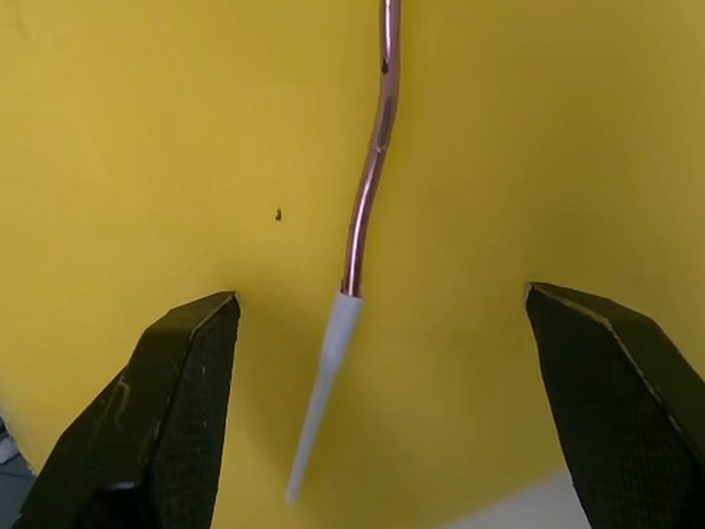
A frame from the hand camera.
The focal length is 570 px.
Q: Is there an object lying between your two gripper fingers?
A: Yes, there is.
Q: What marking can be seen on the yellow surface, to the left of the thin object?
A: A small dark speck
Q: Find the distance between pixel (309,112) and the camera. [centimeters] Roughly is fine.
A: 10 centimeters
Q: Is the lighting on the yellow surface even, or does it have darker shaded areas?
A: Uneven, with soft darker shading
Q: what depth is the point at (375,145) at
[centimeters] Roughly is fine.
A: 10 centimeters
